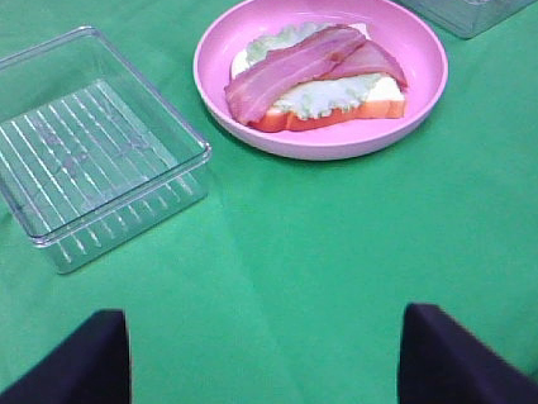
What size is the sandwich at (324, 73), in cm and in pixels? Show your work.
Actual span ≈ 14.4 cm
Endpoints: (227, 87), (398, 64)
Span in pixels = √((398 − 227)² + (87 − 64)²) = 173 px
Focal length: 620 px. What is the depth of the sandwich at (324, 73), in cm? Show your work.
Depth = focal length × actual span ÷ span in pixels = 620 × 14.4 ÷ 173 = 51.6 cm
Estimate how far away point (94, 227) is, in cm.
41.7
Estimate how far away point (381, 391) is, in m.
0.370
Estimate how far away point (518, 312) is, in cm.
40.6
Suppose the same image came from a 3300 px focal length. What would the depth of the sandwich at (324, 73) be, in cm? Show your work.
Depth = focal length × actual span ÷ span in pixels = 3300 × 14.4 ÷ 173 = 274.7 cm
